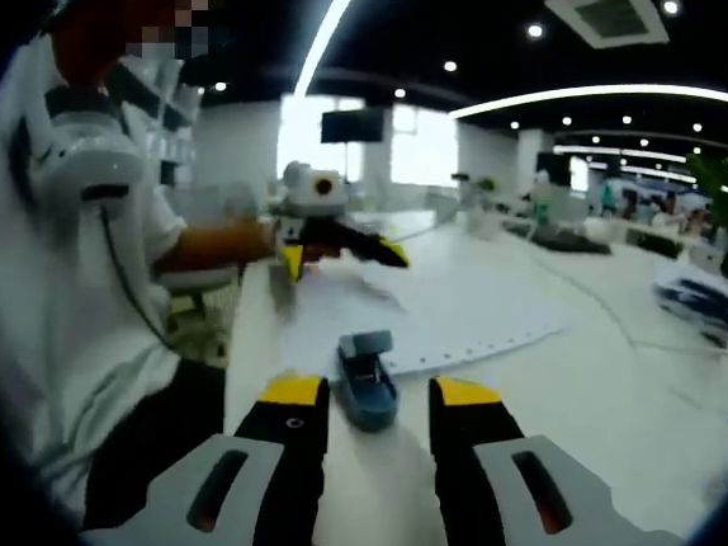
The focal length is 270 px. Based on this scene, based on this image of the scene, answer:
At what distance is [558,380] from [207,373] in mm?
431

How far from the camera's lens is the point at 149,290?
0.352 meters

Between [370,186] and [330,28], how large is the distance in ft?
9.570

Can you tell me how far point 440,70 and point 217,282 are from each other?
429.6cm

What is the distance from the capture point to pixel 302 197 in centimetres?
32.2

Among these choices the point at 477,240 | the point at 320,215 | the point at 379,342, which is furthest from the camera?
the point at 477,240

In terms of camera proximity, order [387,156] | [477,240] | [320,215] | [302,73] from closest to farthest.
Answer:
1. [320,215]
2. [477,240]
3. [302,73]
4. [387,156]

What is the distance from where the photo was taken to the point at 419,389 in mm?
169

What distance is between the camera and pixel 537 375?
0.166 meters

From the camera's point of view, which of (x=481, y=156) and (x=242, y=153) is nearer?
(x=242, y=153)

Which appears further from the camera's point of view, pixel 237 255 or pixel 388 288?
pixel 237 255

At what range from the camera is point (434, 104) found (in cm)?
447.9

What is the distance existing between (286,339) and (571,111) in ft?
19.319

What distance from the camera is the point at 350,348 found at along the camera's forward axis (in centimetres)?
14.0

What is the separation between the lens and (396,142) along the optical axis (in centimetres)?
455.6

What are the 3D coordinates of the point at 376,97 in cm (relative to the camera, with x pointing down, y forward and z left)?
(-323.8, 422.4, -19.9)

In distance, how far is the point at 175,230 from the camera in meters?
0.402

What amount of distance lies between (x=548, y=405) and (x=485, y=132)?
613.5 centimetres

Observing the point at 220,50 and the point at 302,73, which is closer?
the point at 220,50

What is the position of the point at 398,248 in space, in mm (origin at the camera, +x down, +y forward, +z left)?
(-28, 304, -40)

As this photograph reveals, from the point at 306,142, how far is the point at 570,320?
15.475ft

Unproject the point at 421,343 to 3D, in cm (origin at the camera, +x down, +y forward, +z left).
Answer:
(6.1, 22.3, -4.9)

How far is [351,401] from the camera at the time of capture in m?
0.145
